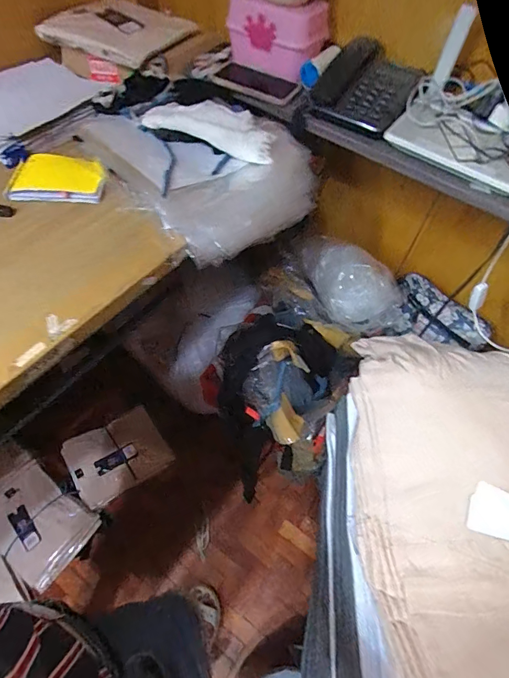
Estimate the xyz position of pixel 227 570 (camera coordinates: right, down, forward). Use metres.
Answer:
(-0.076, 0.657, 1.089)

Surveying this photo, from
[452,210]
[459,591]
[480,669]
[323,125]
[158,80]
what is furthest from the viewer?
[452,210]

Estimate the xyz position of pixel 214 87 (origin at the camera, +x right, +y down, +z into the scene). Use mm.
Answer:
(-78, -492, 750)

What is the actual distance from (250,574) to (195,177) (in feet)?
3.433

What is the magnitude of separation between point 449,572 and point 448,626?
0.060 m

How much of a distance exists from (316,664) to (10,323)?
2.276 ft

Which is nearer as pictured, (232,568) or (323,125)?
(323,125)

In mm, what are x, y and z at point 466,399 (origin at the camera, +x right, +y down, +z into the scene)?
(310, 89, 561)

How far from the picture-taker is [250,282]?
1.239 meters

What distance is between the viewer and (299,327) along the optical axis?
80.3cm

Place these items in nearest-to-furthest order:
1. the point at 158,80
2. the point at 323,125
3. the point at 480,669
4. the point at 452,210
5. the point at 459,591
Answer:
the point at 480,669, the point at 459,591, the point at 323,125, the point at 158,80, the point at 452,210

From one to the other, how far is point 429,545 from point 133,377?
1.059m

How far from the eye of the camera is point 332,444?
0.775 meters

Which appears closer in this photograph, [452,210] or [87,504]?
[452,210]

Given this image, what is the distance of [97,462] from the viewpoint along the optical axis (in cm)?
113.3

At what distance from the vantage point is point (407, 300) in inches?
36.52

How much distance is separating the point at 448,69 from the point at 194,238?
1.679 ft

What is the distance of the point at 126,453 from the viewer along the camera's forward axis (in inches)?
45.02

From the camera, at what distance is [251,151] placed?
23.97 inches

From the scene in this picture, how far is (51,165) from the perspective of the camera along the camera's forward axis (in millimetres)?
644

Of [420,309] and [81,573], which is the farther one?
[81,573]

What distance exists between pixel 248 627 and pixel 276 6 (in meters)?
1.412

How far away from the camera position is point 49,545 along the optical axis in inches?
41.95
